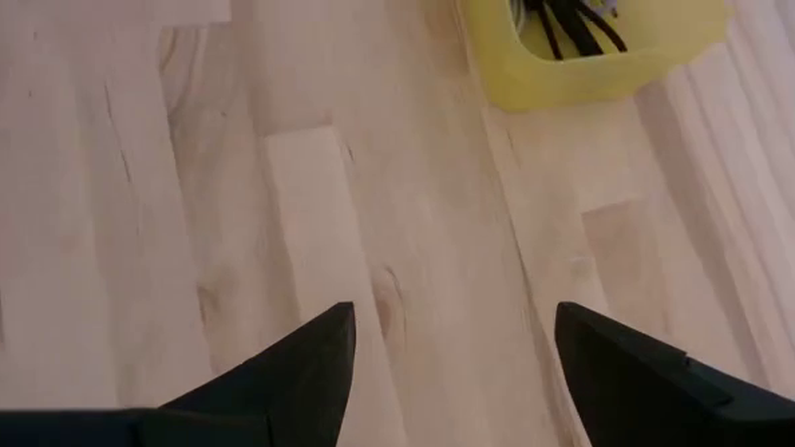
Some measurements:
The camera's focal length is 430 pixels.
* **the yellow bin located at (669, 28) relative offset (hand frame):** 14.1 centimeters right, then 8.6 centimeters up, then 19.5 centimeters forward
